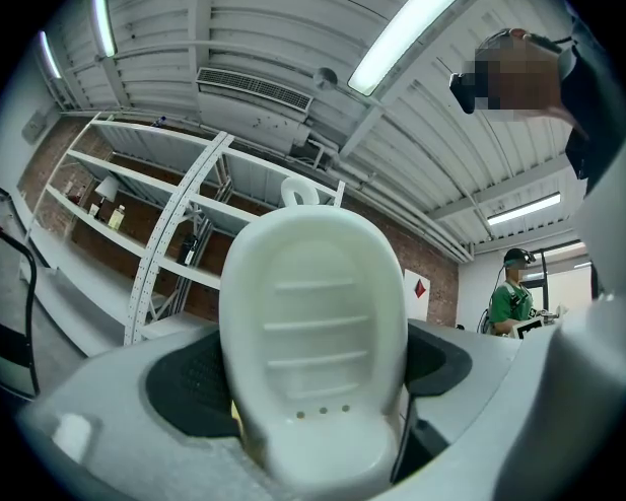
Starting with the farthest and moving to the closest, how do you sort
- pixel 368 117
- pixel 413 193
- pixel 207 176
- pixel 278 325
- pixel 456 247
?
pixel 456 247 > pixel 413 193 > pixel 207 176 > pixel 368 117 > pixel 278 325

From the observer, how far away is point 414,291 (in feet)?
4.181

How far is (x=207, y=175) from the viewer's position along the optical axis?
119.5cm

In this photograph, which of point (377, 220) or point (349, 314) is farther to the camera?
point (377, 220)

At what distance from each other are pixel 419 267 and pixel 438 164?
5.242 feet

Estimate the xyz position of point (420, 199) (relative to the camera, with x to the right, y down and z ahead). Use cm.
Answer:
(169.2, -80.3, 204.1)

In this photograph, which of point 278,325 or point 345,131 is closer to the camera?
point 278,325

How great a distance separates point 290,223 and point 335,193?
1094 mm

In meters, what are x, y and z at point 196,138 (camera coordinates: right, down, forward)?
(-0.821, -0.782, 0.766)

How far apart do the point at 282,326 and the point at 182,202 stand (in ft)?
3.366

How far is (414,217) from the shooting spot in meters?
1.978

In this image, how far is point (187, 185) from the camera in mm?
722

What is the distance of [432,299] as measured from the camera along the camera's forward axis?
2.263 meters

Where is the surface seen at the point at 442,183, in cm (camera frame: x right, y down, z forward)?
(176.9, -91.4, 159.8)

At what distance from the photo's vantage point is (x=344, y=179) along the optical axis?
1.653m

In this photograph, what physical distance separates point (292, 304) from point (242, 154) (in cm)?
115.3

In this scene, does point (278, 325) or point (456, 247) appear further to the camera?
point (456, 247)

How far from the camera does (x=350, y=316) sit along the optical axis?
78mm

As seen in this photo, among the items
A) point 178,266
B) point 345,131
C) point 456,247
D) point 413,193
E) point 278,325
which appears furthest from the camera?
point 456,247

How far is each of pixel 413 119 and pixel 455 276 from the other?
11.231 feet

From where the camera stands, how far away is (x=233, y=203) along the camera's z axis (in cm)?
139.1

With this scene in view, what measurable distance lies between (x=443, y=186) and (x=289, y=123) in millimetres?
2115

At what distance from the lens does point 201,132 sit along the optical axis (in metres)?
1.335
